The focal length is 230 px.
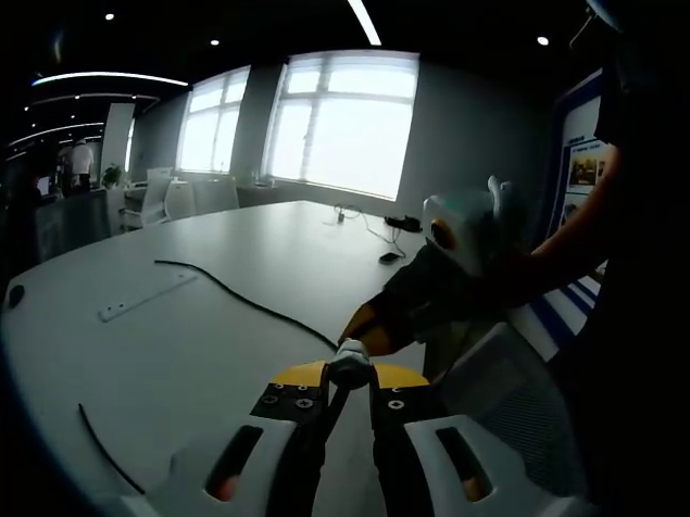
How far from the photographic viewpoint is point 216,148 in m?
3.282

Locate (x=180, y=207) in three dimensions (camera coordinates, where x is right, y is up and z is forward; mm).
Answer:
(-2446, 757, 2733)

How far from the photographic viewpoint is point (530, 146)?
1.480m

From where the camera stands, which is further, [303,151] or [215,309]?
[303,151]

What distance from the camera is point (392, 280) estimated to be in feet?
0.739

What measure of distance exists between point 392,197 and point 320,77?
6.237 ft

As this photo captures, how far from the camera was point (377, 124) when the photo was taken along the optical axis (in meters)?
2.195

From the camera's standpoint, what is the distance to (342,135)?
2388mm

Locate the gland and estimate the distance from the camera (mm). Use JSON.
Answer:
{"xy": [351, 361], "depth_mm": 101}

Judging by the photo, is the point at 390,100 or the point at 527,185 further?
the point at 390,100

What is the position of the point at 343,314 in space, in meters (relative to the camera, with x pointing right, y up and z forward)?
(-0.003, -0.127, 0.510)

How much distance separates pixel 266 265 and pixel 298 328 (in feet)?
0.995

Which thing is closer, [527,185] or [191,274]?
[191,274]

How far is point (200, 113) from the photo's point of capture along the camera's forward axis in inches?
131.43

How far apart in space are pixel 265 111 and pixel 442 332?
11.720 feet

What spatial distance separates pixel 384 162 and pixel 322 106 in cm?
111.4

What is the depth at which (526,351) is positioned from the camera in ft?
0.669

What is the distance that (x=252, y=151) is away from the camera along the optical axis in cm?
292.8
